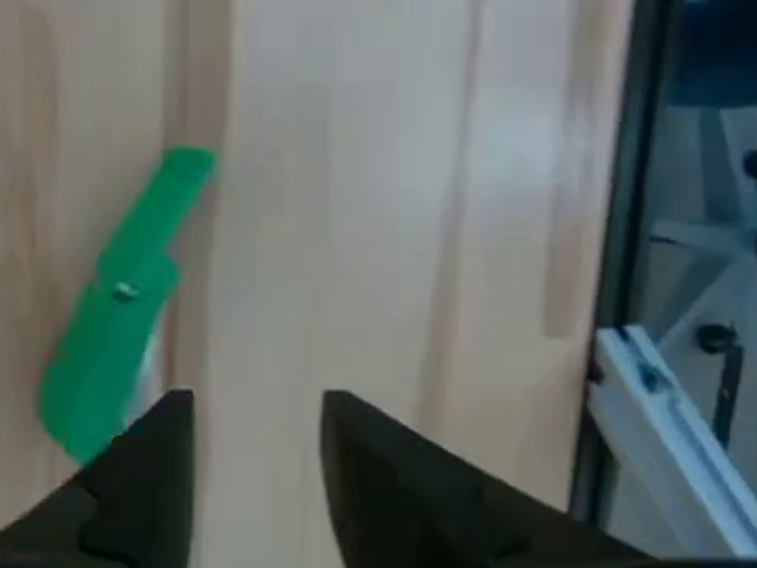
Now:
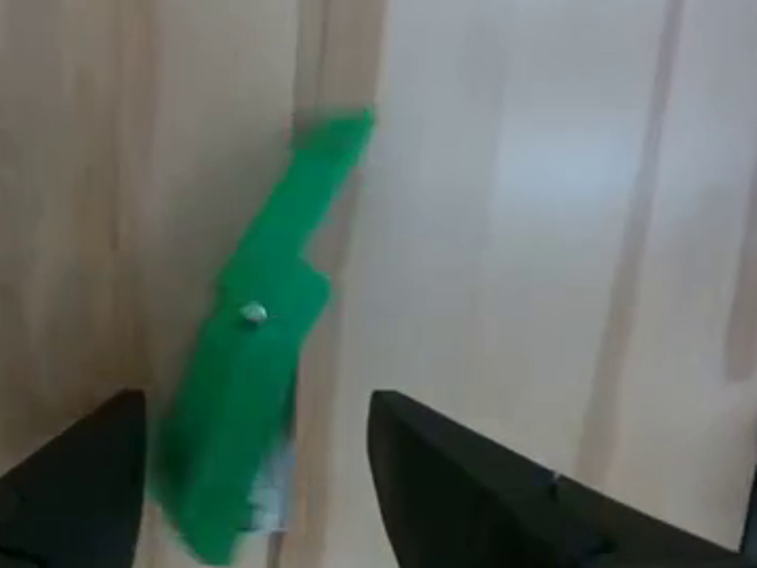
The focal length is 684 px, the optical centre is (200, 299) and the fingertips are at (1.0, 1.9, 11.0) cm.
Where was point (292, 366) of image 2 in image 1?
[152, 329]
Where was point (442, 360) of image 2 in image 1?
[294, 324]
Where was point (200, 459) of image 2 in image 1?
[81, 393]
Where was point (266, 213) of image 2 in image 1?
[133, 218]
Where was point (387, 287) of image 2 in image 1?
[244, 268]
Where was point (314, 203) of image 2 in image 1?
[172, 211]
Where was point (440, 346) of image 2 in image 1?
[291, 313]
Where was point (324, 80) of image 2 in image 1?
[184, 124]
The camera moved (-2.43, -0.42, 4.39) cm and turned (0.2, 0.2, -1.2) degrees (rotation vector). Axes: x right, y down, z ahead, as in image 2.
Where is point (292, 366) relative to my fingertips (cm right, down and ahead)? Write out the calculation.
Match in image 1: (152, 329)
Lens distortion: small
Corrected for the turn = (152, 329) rotated by (-0.2, -0.2, 1.2) degrees = (149, 330)
Disparity in x = 149 - 292 = -143 px
Pixels from centre = 149 - 200 = -51 px
Depth = (focal length × move right - pixels from centre × move ahead) / disparity = (684 × (-2.43) - (-51) × 4.39) / (-143) = (-1662.12 - (-223.89)) / (-143) = -1438.23 / (-143) = 10.1 cm
Right of the camera = (x - centre x) × depth / focal length = (292 - 200) × 10.1 / 684 = 1.4 cm
Down from the camera = (y - centre y) × depth / focal length = (366 - 299) × 10.1 / 684 = 1.0 cm
Offset = (right, down, depth) - fingertips = (1.4, 1.0, 10.1) - (1.0, 1.9, 11.0) = (0.4, -0.9, -0.9) cm
Between the fingers? maybe
